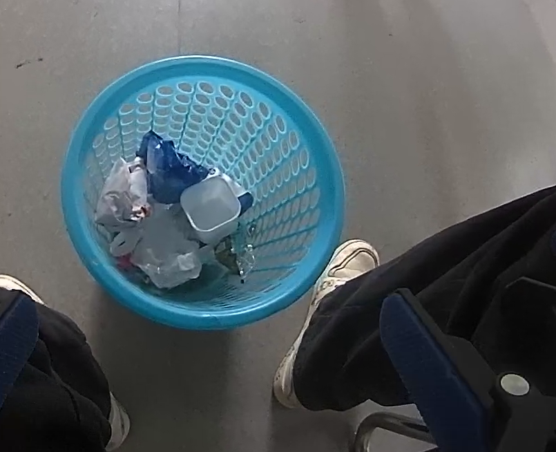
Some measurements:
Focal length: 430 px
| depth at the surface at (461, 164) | 0.851 metres. |
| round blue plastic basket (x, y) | (92, 151) |
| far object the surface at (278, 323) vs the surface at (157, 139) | The surface at (278, 323). |
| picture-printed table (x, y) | No picture-printed table in this image. |
